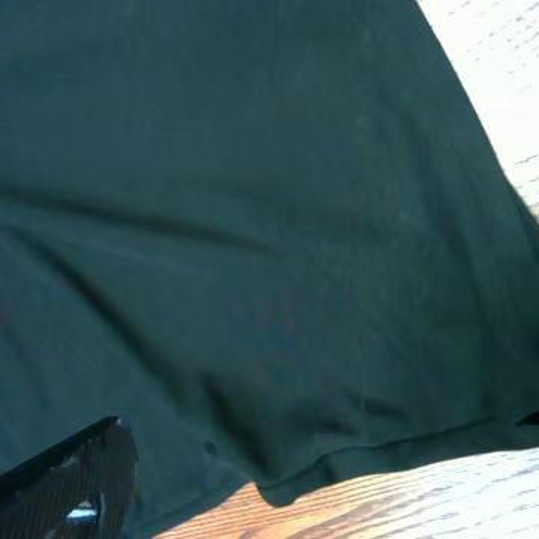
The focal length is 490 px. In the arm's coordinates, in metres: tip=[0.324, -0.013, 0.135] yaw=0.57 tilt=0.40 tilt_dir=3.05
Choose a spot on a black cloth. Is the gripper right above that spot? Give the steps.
Black cloth: at (208, 244)
Going straight down, the gripper lands at: (441, 287)
Gap right in the picture ≈ -0.129 m
Gap up in the picture ≈ 0.014 m
Picture right, in the arm's axes = (cos(yaw), sin(yaw)) = (cos(0.57), sin(0.57)) = (0.842, 0.540)
Picture up, in the arm's axes = (-sin(yaw), cos(yaw)) = (-0.540, 0.842)
Move = gap right × picture right + gap up × picture up = -0.129 × (0.842, 0.540) + 0.014 × (-0.540, 0.842) = (-0.116, -0.058) m
Goal = tip + move = (0.324, -0.013) + (-0.116, -0.058) = (0.208, -0.071) m
Distance to move = √((-0.116)² + (-0.058)²) = 0.130 m
Lined up (within 0.02 m)? 0.130 ≥ 0.02, so no
